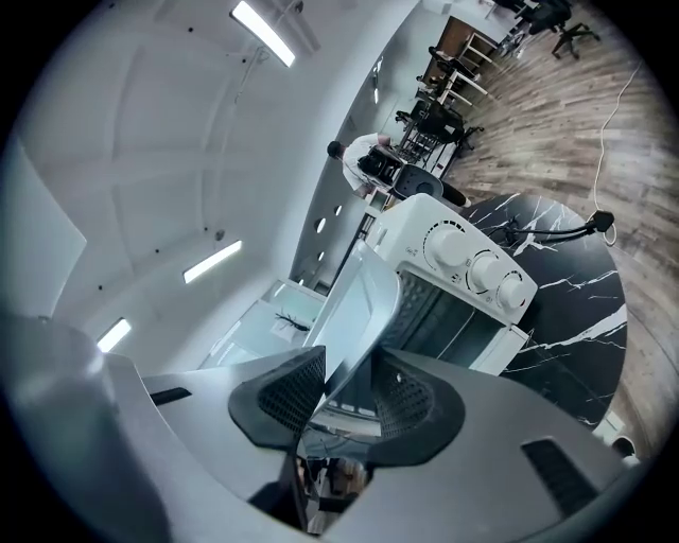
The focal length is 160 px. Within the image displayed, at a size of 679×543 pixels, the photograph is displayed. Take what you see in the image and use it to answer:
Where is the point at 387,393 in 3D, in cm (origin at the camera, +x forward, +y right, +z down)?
(8.2, 2.5, 7.5)

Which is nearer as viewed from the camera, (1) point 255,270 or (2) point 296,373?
(2) point 296,373

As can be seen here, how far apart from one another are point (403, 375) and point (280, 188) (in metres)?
3.771

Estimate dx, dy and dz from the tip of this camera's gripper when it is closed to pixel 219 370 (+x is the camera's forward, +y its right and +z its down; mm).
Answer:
(-49, -54, -5)

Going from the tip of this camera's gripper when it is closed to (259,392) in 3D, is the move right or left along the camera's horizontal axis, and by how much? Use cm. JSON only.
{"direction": "left", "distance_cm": 2.8}

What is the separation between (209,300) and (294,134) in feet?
12.275

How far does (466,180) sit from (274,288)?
4288 mm

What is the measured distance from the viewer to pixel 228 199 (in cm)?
263.9

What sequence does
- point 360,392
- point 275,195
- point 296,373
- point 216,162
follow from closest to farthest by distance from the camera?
point 296,373
point 360,392
point 216,162
point 275,195

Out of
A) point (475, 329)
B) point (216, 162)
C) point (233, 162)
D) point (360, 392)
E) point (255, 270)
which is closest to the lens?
point (475, 329)

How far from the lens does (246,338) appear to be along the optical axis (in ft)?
8.430

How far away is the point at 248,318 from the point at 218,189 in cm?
257.3

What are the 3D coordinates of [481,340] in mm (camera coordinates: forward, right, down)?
(218, 234, 122)

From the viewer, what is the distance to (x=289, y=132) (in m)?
2.436

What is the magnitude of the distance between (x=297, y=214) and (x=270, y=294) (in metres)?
1.947

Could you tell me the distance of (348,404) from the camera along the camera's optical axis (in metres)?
0.287

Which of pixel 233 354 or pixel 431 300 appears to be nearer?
pixel 431 300

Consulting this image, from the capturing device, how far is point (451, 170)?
2181mm

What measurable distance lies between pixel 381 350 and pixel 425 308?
1.225 feet

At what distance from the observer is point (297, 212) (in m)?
3.307

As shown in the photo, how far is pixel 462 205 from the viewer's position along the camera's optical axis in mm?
1428

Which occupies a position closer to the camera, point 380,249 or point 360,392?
point 380,249

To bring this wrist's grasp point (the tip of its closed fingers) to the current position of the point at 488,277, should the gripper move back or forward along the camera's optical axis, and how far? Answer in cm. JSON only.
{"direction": "forward", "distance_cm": 3.0}

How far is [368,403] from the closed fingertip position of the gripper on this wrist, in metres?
0.328

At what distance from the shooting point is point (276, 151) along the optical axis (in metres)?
2.622

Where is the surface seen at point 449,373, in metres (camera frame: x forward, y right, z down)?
(0.061, 0.049, 0.049)

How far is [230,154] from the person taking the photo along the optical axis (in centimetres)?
207.9
